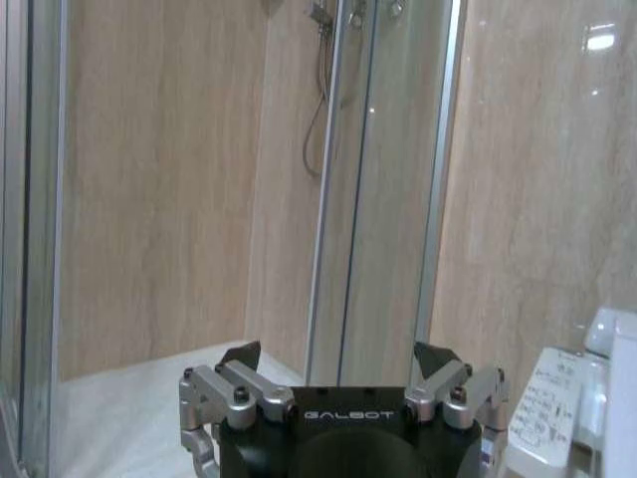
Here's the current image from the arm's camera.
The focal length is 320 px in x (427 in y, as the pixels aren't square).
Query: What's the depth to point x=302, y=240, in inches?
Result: 52.1 inches
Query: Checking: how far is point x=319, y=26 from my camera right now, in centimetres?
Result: 122.6 centimetres
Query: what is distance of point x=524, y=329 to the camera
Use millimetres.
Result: 814 millimetres
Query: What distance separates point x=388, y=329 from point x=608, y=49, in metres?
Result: 0.739 metres
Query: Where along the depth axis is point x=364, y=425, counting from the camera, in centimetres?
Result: 12.4 centimetres
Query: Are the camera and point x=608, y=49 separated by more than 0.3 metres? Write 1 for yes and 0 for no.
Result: 1
